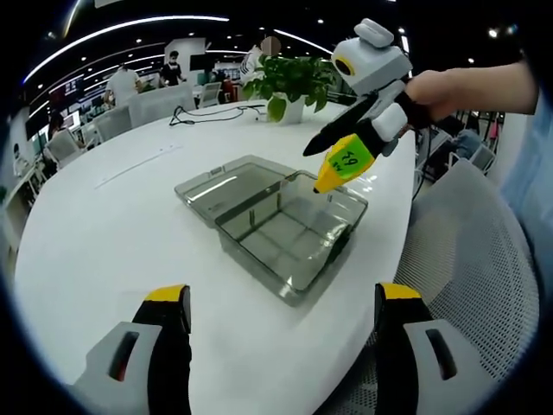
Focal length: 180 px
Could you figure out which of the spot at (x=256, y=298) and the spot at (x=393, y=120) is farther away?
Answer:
The spot at (x=256, y=298)
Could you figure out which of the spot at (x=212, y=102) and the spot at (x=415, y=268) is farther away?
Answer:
The spot at (x=212, y=102)
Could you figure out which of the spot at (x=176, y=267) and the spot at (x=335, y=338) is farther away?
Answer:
The spot at (x=176, y=267)
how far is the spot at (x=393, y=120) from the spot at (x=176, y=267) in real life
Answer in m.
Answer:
0.254 meters
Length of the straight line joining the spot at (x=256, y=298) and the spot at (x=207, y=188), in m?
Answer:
0.173 meters
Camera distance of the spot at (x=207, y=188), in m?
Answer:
0.256 meters
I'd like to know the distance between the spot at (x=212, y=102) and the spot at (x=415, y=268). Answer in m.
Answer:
3.132 meters
